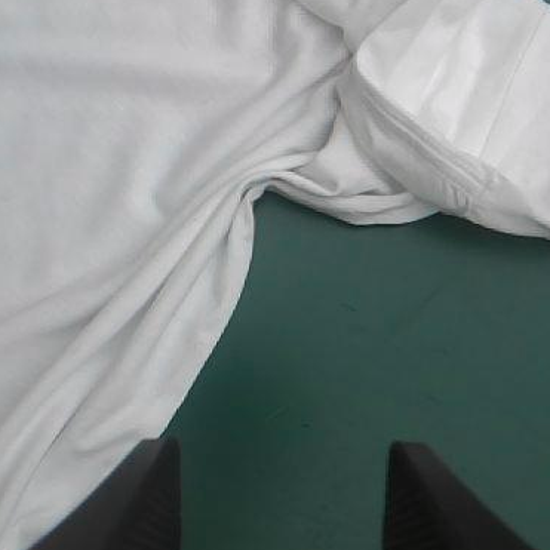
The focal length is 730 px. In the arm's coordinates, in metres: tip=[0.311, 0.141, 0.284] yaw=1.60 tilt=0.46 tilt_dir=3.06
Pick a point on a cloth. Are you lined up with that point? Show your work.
Cloth: at (42, 157)
Spot straight below the gripper: (249, 416)
Error right in the image ≈ -0.093 m
Error up in the image ≈ 0.110 m
Image right, in the arm's axes = (cos(yaw), sin(yaw)) = (cos(1.60), sin(1.60)) = (-0.029, 1.000)
Image up, in the arm's axes = (-sin(yaw), cos(yaw)) = (-1.000, -0.029)
Move = error right · image right + error up · image up = -0.093 · (-0.029, 1.000) + 0.110 · (-1.000, -0.029) = (-0.107, -0.096) m
New position = tip + move = (0.311, 0.141) + (-0.107, -0.096) = (0.204, 0.045) m
Distance to move = √((-0.107)² + (-0.096)²) = 0.144 m
Lined up (within 0.02 m)? 0.144 ≥ 0.02, so no
